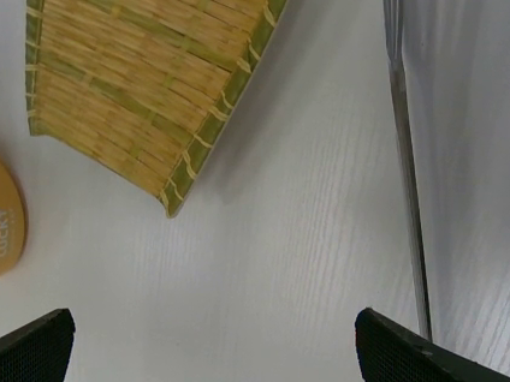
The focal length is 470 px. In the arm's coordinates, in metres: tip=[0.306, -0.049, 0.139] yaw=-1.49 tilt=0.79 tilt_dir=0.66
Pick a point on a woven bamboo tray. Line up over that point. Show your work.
Woven bamboo tray: at (143, 53)
Spot straight below the gripper: (326, 246)
Gap right in the picture ≈ -0.108 m
Gap up in the picture ≈ 0.105 m
Picture right, in the arm's axes = (cos(yaw), sin(yaw)) = (cos(-1.49), sin(-1.49)) = (0.081, -0.997)
Picture up, in the arm's axes = (-sin(yaw), cos(yaw)) = (0.997, 0.081)
Move = gap right × picture right + gap up × picture up = -0.108 × (0.081, -0.997) + 0.105 × (0.997, 0.081) = (0.096, 0.116) m
Goal = tip + move = (0.306, -0.049) + (0.096, 0.116) = (0.402, 0.067) m
Distance to move = √(0.096² + 0.116²) = 0.151 m
Already lined up (within 0.02 m)? 0.151 ≥ 0.02, so no
